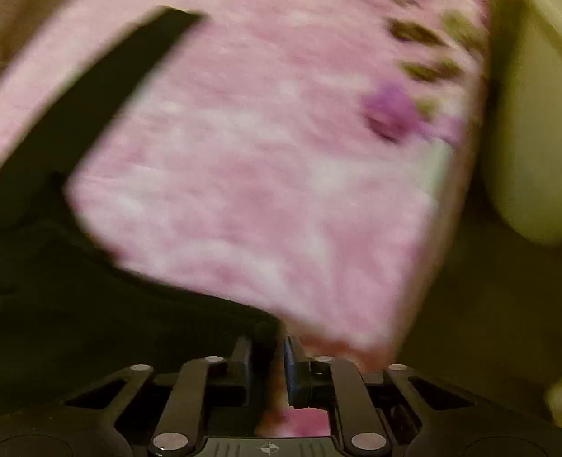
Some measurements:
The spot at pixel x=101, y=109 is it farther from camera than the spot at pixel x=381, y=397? Yes.
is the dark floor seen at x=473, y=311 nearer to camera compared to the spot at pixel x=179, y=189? No.
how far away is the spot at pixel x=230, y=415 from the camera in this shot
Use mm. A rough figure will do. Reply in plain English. Estimated at 163mm.
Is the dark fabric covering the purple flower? No, the flower is uncovered.
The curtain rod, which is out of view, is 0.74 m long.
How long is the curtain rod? The curtain rod is 0.74 m long.
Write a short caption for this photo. Gripper over dark fabric on a pink floral surface
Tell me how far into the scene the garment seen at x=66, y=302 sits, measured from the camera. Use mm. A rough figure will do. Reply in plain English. That's 218mm.
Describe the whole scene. A black gripper reaches in from the bottom of the view toward a piece of dark fabric. The fabric lies on a pink and white surface with a purple flower and green leaves in its pattern. To the right are a dark floor area and part of a pale, rounded object.
